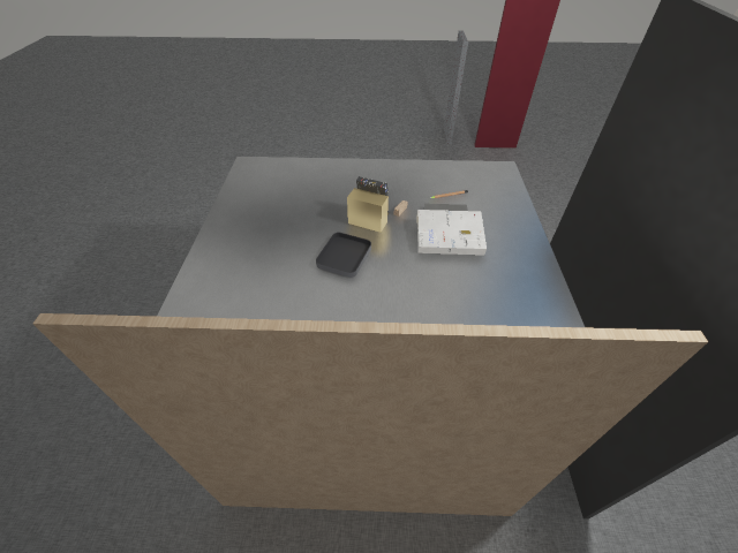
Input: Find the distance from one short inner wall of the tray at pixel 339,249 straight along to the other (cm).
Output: 13.0 cm
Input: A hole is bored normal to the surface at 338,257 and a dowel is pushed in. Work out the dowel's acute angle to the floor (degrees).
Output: 90°
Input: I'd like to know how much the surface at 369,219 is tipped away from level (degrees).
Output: 90°
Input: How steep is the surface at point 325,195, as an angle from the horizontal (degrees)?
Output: 0°
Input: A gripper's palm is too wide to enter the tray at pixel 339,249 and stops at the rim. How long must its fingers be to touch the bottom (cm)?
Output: 1.5 cm
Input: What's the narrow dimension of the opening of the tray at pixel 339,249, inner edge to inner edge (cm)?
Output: 10.9 cm
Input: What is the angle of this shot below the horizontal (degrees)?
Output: 47°
